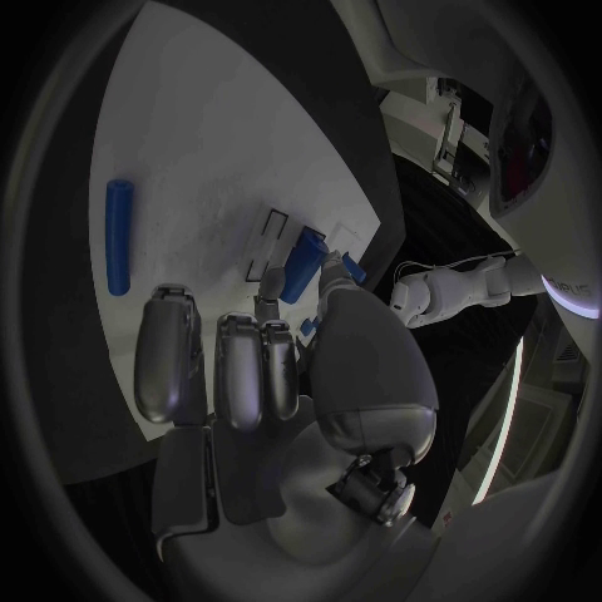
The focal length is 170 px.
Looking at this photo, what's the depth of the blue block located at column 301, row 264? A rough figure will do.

around 15cm

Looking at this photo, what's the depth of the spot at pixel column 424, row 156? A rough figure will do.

around 91cm

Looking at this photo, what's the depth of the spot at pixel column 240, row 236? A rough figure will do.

around 13cm

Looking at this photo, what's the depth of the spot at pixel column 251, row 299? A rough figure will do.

around 17cm

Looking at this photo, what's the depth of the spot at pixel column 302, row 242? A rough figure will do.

around 15cm

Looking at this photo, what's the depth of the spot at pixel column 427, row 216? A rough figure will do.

around 100cm

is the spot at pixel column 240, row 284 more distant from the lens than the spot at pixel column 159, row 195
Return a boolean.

true

